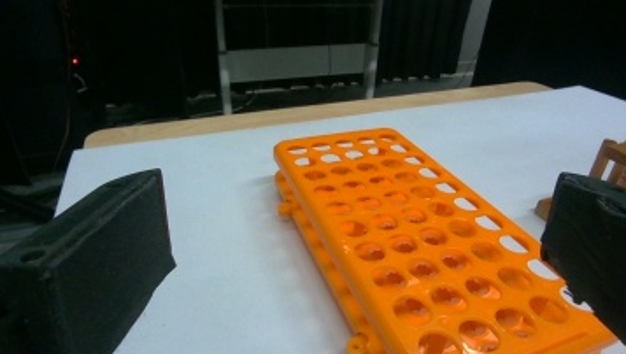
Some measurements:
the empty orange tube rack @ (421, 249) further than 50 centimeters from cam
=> Nope.
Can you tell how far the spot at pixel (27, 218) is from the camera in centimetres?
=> 121.4 centimeters.
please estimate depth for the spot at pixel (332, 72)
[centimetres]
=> 194.9 centimeters.
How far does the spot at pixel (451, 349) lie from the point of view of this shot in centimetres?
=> 17.5 centimeters.
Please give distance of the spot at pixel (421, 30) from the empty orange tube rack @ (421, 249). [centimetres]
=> 253.8 centimeters.
